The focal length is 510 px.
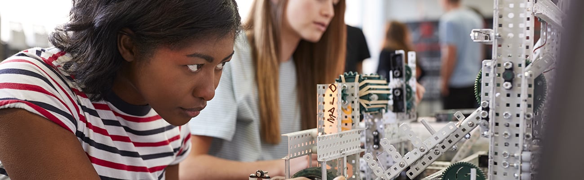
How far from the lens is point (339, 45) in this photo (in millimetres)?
2125

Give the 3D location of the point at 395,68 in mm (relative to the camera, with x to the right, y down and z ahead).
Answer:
(337, -70, 1666)

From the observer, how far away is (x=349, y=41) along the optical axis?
2.75m

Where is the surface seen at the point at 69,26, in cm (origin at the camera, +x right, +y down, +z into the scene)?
(-50, -14, 115)

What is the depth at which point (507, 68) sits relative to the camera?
1.01 meters

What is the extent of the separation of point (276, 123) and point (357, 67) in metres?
0.96

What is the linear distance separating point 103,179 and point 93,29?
1.22 feet

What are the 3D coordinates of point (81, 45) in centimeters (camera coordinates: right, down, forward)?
(-48, -10, 117)

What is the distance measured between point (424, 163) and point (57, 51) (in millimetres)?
918

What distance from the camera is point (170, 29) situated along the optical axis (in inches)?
42.4

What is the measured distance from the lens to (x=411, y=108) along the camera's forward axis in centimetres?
176

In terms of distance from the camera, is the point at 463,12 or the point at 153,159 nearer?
the point at 153,159

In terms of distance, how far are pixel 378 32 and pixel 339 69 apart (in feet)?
17.4

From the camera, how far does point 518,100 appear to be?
3.31 ft

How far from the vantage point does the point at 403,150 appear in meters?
1.75

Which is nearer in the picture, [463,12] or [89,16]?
[89,16]

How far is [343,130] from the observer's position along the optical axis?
4.39 feet

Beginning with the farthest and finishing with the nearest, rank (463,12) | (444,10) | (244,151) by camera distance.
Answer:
(444,10) → (463,12) → (244,151)

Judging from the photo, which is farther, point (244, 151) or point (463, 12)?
point (463, 12)

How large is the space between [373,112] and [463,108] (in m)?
3.81

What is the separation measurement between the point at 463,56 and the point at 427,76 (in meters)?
1.51

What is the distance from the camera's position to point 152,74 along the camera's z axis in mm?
1120

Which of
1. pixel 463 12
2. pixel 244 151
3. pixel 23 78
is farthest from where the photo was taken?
pixel 463 12
